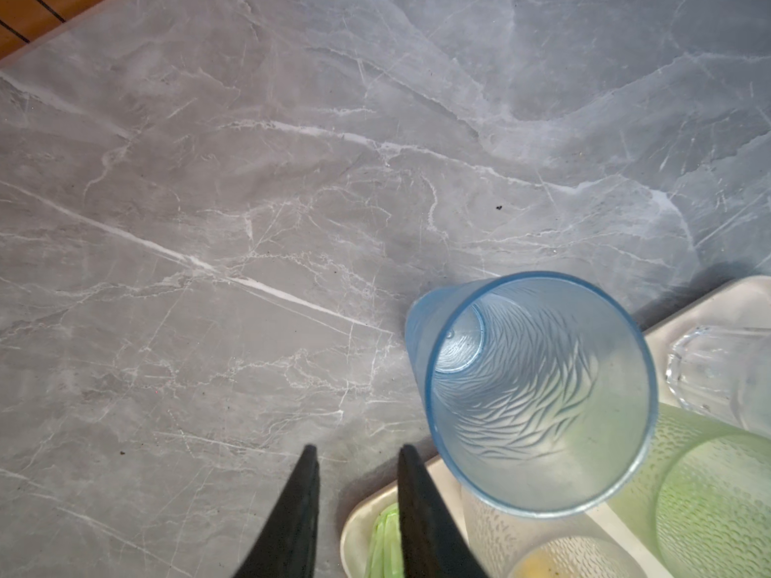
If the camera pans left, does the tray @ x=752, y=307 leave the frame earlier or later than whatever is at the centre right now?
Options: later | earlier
earlier
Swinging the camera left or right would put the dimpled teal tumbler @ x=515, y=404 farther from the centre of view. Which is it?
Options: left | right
left
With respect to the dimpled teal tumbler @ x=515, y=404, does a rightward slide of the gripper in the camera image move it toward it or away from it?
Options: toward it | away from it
toward it
